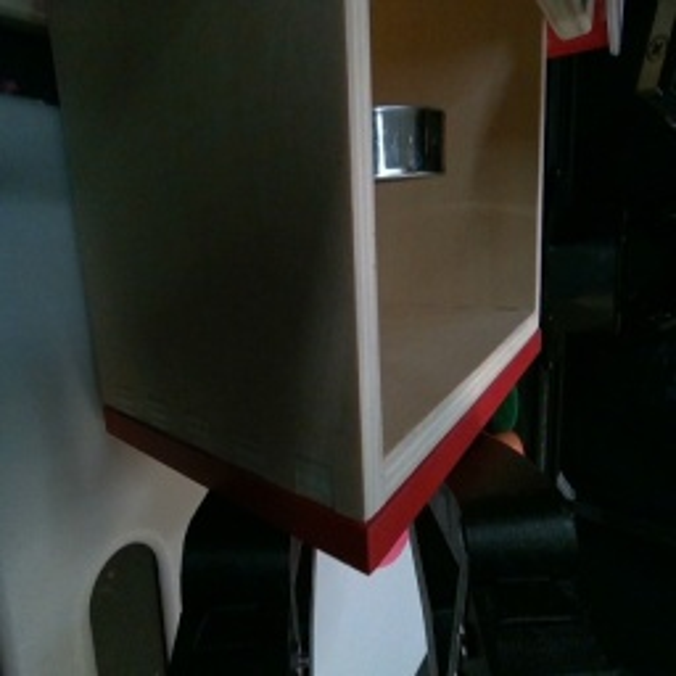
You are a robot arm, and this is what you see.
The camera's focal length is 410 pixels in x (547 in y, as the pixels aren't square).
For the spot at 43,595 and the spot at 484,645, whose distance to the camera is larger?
the spot at 43,595

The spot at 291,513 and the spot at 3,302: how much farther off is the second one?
about 3.3 cm

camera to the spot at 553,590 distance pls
about 7.1 cm

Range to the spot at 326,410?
about 6.2 cm

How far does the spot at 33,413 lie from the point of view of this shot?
about 11.0 cm

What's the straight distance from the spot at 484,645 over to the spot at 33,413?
about 11.7 cm

